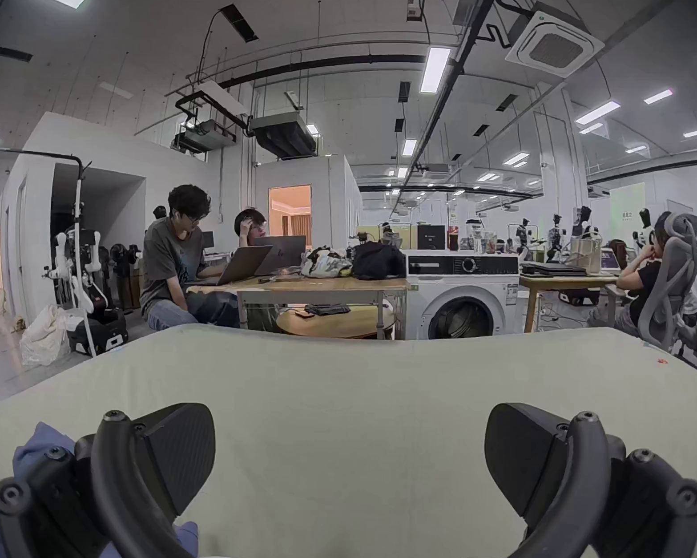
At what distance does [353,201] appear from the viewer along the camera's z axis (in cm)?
682.9

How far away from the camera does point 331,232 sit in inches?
236.19

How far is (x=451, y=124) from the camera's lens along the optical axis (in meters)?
7.048

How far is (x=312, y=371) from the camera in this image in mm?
641

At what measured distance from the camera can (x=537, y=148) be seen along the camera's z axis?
5138 mm

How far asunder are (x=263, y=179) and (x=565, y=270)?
6303 millimetres

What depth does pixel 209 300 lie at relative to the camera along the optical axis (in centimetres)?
128.8

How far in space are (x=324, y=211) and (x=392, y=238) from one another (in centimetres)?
177.2

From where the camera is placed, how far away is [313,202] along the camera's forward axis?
5.897 m

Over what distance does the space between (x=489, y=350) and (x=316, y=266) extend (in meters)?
0.815

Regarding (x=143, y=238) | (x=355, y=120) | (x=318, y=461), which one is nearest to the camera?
(x=318, y=461)

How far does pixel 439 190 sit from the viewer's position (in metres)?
7.433

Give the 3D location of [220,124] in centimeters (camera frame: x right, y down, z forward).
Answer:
(-282.2, -344.1, 450.5)

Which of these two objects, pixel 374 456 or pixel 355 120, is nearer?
pixel 374 456

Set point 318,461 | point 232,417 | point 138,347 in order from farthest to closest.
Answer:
point 138,347, point 232,417, point 318,461

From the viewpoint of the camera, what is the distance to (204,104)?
3908mm

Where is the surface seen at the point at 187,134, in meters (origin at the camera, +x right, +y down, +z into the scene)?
(-3.325, -3.005, 4.001)

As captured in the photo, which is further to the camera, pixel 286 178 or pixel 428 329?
pixel 286 178

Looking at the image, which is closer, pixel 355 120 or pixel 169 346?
pixel 169 346

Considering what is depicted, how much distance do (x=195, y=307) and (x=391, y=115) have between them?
25.832 ft

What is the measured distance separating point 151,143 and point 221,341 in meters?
4.914

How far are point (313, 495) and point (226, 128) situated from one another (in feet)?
20.263

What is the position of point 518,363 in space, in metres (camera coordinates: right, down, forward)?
(0.490, 0.242, 0.598)
